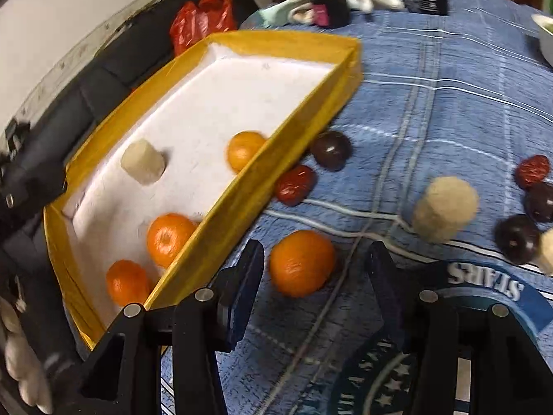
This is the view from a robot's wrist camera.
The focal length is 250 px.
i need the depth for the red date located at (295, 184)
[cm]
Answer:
15.6 cm
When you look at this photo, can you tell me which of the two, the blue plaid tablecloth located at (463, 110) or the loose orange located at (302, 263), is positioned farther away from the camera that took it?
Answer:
The blue plaid tablecloth
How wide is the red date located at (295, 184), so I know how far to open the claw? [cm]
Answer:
2.1 cm
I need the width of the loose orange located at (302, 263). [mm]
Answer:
33 mm
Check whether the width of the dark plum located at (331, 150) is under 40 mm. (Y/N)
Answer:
Y
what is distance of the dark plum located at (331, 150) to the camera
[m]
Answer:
0.162 m
